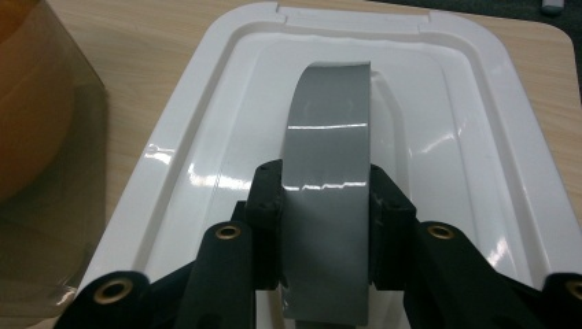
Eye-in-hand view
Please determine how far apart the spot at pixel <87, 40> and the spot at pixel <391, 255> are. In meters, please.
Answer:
~0.357 m.
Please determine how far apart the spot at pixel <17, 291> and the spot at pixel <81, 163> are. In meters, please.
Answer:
~0.085 m.
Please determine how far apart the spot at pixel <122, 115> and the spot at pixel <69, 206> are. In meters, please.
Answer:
~0.081 m.
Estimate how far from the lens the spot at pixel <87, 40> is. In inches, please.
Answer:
~11.8 in.
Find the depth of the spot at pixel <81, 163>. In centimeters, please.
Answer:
~21.3 cm.
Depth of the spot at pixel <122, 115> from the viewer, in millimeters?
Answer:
~242 mm.
